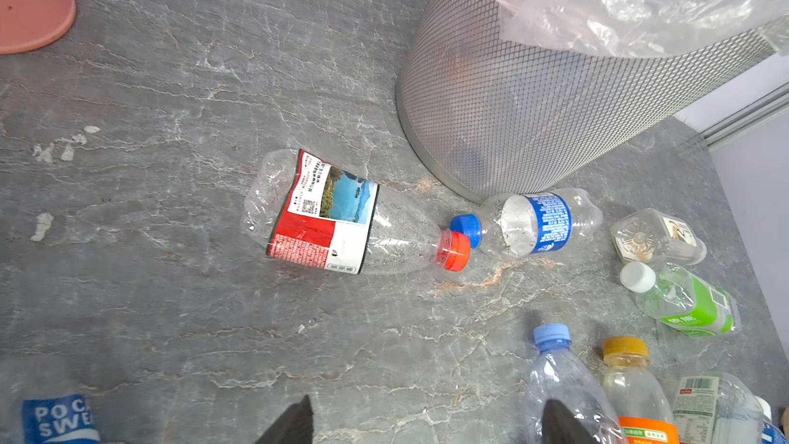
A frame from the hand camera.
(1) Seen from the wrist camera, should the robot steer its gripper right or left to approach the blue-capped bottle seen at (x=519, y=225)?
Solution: Right.
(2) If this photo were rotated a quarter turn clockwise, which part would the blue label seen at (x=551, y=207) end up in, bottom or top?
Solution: Bottom.
